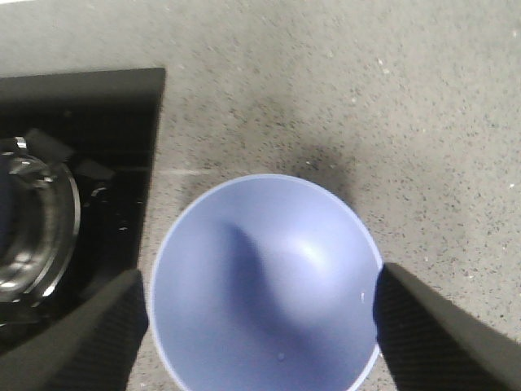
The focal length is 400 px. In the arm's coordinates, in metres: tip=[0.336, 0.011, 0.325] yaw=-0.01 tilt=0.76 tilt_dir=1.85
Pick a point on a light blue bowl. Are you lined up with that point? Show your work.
Light blue bowl: at (266, 269)
Where the gripper would land if lowered straight down: (333, 317)
Gap right in the image ~ -0.050 m
Gap up in the image ~ 0.038 m
Image right, in the arm's axes = (cos(yaw), sin(yaw)) = (cos(-0.01), sin(-0.01)) = (1.000, -0.010)
Image up, in the arm's axes = (-sin(yaw), cos(yaw)) = (0.010, 1.000)
Move = gap right * image right + gap up * image up = -0.050 * (1.000, -0.010) + 0.038 * (0.010, 1.000) = (-0.050, 0.038) m
Goal = tip + move = (0.336, 0.011) + (-0.050, 0.038) = (0.286, 0.049) m
Distance to move = sqrt((-0.050)**2 + 0.038**2) = 0.063 m
Lined up (within 0.02 m)? 0.063 >= 0.02, so no
